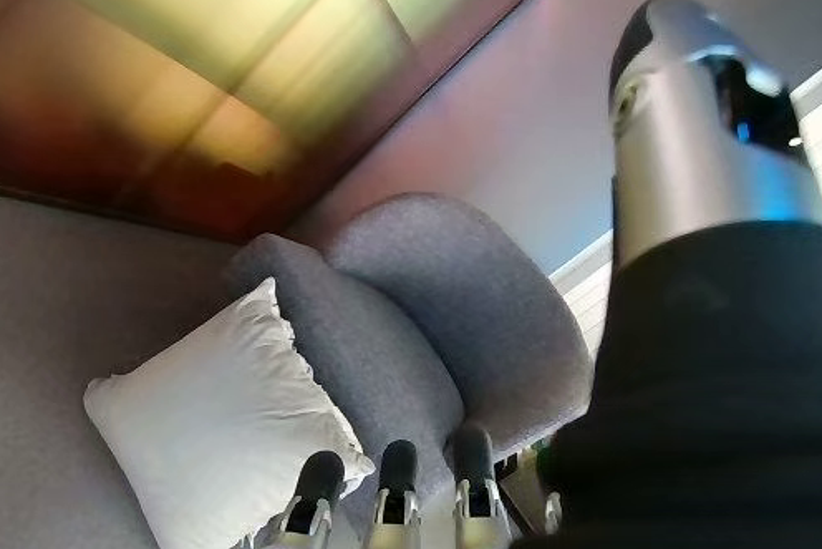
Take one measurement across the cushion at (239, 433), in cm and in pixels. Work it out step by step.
Real size ≈ 34.9 cm
Endpoints: (135, 490), (322, 388)
Apparent size = √((322 − 135)² + (490 − 388)²) = 213 px
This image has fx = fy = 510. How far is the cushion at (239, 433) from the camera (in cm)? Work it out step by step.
Depth = focal length × real size / apparent size = 510 × 34.9 / 213 = 83.6 cm
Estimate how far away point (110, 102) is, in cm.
107.6
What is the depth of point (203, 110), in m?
1.246
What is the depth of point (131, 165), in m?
1.250
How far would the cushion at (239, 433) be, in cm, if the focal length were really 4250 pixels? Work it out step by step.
Depth = focal length × real size / apparent size = 4250 × 34.9 / 213 = 696.4 cm
